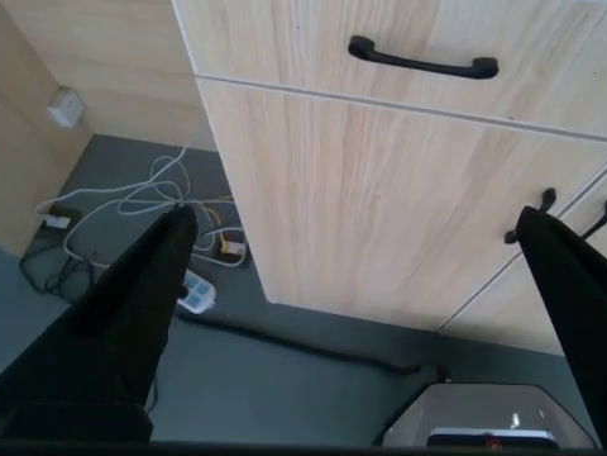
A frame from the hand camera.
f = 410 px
Operator: I want the one farther from the camera, the surface at [519, 41] or the surface at [235, 402]. Reply in plain English.
Robot: My answer is the surface at [235, 402].
Operator: Between the surface at [163, 103] and the surface at [569, 55], how far is it? Reply in plain English.
Robot: Estimated: 103.3cm.
Operator: Could you estimate how far the surface at [569, 55] is from the camera? Reply in plain English.
Robot: Roughly 32.6cm.
